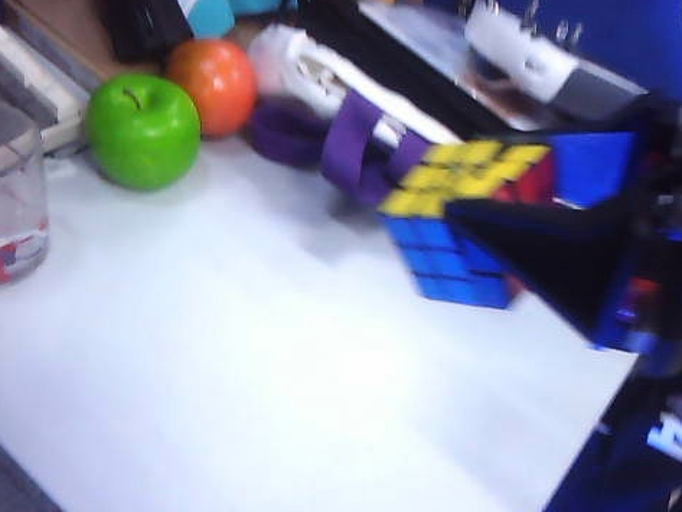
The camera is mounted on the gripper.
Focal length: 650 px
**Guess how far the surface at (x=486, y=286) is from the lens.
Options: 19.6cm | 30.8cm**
30.8cm

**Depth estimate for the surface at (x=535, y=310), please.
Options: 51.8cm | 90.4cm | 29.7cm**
51.8cm

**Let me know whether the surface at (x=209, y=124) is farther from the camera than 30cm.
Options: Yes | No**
Yes

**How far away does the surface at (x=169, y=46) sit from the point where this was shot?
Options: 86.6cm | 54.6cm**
54.6cm

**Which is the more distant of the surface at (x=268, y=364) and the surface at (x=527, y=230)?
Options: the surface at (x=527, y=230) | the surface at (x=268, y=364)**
the surface at (x=268, y=364)

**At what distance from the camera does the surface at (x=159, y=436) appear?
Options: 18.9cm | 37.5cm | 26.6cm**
37.5cm

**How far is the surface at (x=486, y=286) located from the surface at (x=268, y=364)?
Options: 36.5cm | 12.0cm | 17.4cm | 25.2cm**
17.4cm

